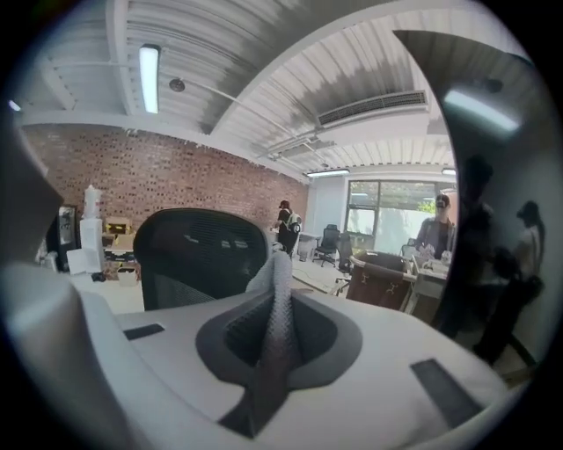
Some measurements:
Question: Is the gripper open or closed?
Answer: It looks closed.

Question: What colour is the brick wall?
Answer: The brick wall is reddish-brown.

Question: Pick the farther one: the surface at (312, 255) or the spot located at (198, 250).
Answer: surface at (312, 255)

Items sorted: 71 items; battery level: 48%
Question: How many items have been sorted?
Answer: 71 items have been sorted.

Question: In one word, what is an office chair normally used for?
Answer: Sitting

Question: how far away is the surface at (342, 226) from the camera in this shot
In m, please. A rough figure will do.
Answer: 3.7

